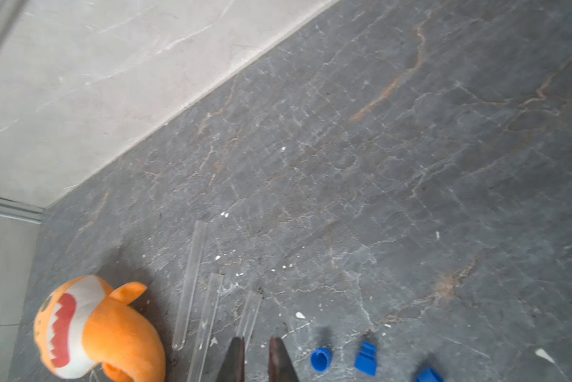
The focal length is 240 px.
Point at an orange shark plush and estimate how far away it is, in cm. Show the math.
Location: (88, 330)
Edges: (48, 368), (159, 337)
Size in the image = sqrt((159 - 48)^2 + (368 - 337)^2) = 115 px
Actual size: about 14.8 cm
Distance from the camera = focal length * actual size / size in the image = 240 * 14.8 / 115 = 30.9 cm
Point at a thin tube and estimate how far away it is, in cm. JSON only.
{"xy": [248, 320], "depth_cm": 25.5}
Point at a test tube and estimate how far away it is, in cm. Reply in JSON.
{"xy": [200, 225], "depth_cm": 32.0}
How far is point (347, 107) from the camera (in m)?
0.26
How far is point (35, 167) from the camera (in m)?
0.54
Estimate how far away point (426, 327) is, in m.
0.18
